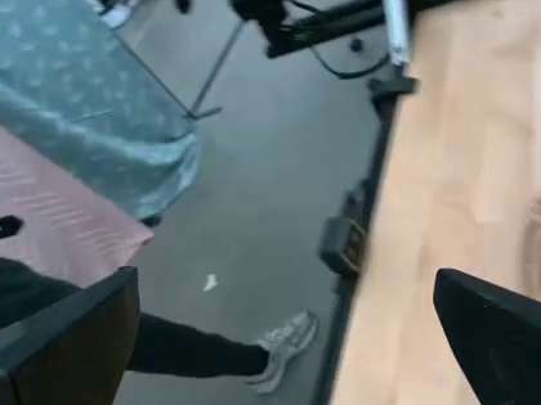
Input: Find the distance between the surface at column 436, row 171 and the surface at column 443, row 283. I need it in mm.
Output: 381 millimetres.
Input: Which is closer: the surface at column 528, row 76, the surface at column 503, row 355?
Output: The surface at column 503, row 355.
Input: Of the surface at column 22, row 17 and the surface at column 251, row 403, which lies nearer to the camera?
Output: The surface at column 251, row 403.
Input: What's the distance to the surface at column 436, row 171 from the camera position (mm)?
Output: 457 millimetres.
Input: Who is nearer to the camera, the surface at column 443, row 283 or the surface at column 424, row 385?
Output: The surface at column 443, row 283.
